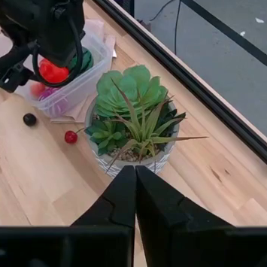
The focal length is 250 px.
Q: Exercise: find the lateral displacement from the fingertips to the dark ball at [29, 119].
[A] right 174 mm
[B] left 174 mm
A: B
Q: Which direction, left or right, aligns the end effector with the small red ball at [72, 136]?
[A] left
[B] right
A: A
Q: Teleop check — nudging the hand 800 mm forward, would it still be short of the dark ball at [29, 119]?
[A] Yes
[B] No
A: B
